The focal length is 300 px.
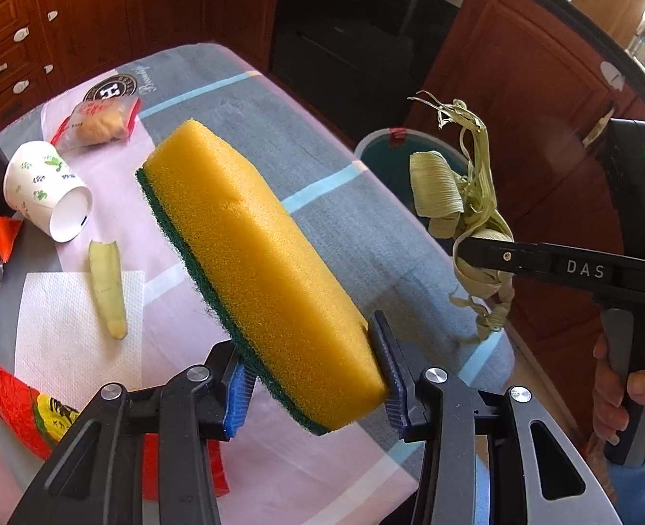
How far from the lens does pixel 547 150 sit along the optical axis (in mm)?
423

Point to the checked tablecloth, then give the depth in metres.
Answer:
(237, 96), 0.303 metres

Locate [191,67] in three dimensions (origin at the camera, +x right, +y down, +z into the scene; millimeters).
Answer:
(-184, -274, 323)

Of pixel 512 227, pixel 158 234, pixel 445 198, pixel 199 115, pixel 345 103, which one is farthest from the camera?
pixel 345 103

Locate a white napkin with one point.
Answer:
[58, 343]

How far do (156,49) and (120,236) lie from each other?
1314 millimetres

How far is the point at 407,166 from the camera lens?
48.2 centimetres

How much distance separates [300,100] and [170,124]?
0.800 m

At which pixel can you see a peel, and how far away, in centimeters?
(109, 290), 18.1 centimeters

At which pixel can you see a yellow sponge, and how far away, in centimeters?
(256,265), 7.1 centimeters

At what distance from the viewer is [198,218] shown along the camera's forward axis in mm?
68

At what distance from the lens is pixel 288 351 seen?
0.072 m

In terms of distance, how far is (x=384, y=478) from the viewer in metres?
0.169

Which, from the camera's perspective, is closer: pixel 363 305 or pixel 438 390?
pixel 438 390

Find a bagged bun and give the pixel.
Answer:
[99, 120]

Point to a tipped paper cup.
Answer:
(46,188)

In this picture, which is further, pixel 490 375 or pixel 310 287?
pixel 490 375

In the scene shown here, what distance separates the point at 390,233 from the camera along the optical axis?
25.9cm

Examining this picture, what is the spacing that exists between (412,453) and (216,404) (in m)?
0.180

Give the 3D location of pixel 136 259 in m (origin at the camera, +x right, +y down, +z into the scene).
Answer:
(-0.146, -0.001, 0.202)

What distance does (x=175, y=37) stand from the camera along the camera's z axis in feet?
3.089

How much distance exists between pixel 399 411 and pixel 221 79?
0.399 metres

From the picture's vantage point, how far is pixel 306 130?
0.297m
